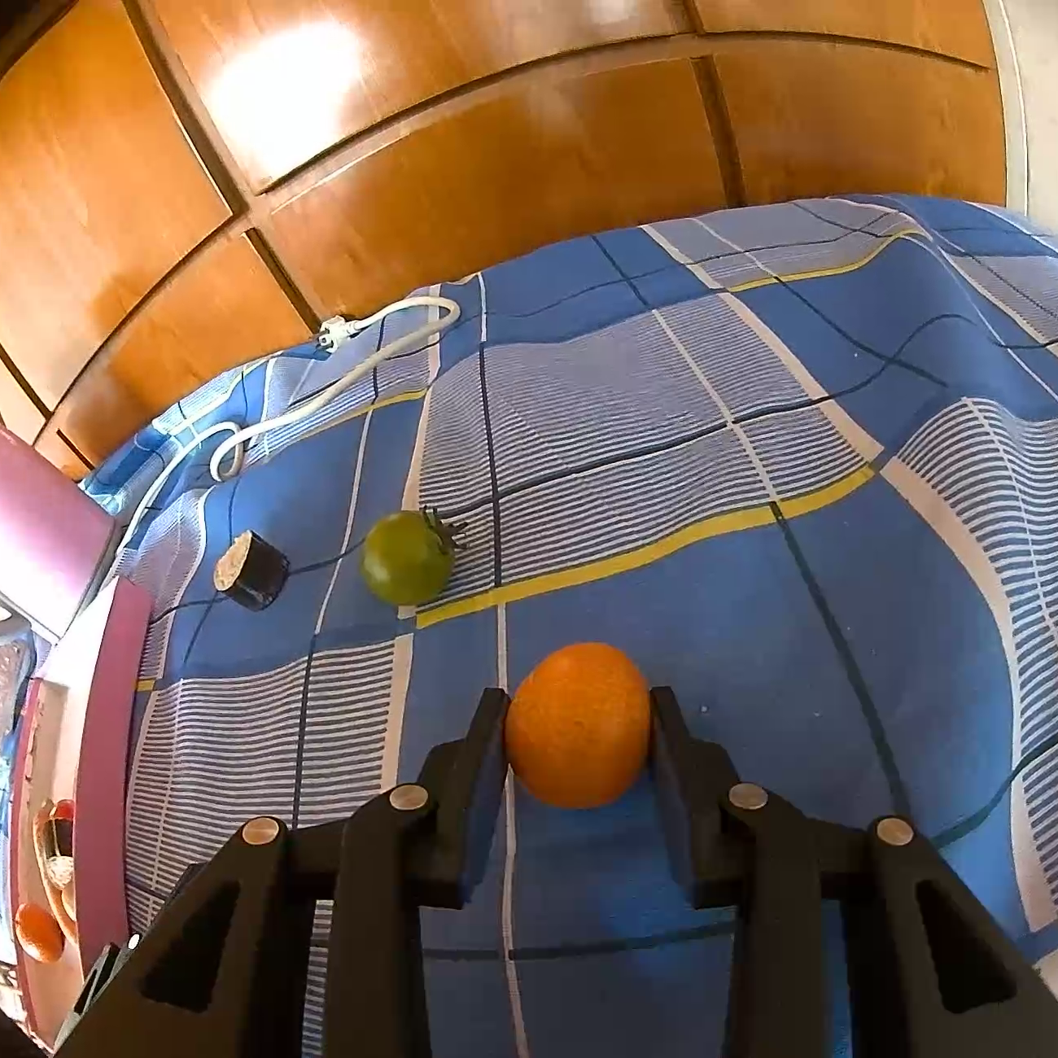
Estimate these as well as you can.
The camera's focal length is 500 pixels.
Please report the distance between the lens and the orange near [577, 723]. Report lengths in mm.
Roughly 100 millimetres
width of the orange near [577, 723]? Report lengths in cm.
Roughly 3.3 centimetres
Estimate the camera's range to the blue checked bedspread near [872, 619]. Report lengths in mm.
Roughly 113 millimetres
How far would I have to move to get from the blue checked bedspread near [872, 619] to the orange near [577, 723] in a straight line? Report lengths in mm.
Roughly 80 millimetres
